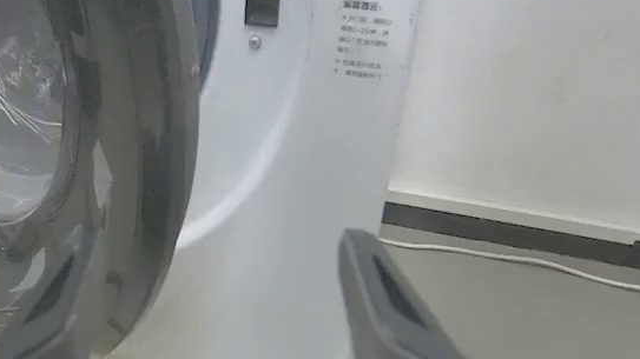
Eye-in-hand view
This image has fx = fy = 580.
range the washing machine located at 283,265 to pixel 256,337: 8.7 cm
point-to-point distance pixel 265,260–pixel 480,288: 55.2 cm
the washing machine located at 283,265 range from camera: 44.9 cm
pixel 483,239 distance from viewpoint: 100.6 cm
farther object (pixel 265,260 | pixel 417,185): pixel 417,185
